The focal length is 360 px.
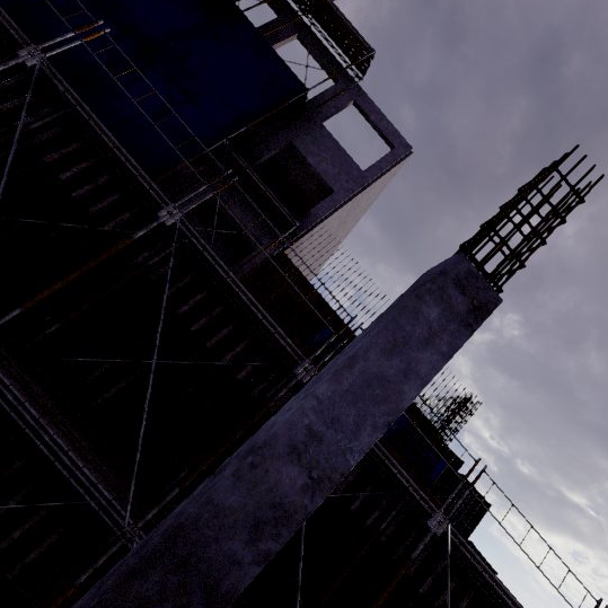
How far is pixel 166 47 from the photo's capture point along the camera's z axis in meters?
13.5

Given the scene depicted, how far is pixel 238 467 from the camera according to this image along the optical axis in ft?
8.15

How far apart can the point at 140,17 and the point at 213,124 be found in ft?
15.3

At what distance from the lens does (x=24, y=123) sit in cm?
862

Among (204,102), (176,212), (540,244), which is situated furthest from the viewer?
(204,102)

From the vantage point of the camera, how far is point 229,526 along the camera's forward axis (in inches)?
94.3

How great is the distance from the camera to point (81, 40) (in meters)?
7.60

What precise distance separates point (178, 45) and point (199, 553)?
52.9 feet

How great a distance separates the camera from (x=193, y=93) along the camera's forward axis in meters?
13.3

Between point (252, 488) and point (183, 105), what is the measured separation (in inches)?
551

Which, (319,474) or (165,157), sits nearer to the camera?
(319,474)

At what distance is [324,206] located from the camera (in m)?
15.3

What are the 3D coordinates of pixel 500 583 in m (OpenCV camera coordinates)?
(3.92, 5.58, 6.84)

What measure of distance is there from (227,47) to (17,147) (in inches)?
351

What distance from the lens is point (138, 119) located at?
1266 centimetres

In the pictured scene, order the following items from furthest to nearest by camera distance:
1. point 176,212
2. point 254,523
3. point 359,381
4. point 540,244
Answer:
point 176,212 → point 540,244 → point 359,381 → point 254,523

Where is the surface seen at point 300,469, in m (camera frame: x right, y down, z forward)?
(-0.01, 1.19, 2.56)

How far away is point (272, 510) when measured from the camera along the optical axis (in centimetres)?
247

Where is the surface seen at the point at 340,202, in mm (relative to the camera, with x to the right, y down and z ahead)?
(1615, -4320, 15535)

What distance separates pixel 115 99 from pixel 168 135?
2.02m

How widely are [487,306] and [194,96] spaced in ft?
44.9

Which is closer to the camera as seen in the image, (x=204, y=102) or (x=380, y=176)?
(x=204, y=102)

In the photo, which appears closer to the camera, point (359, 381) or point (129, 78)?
point (359, 381)
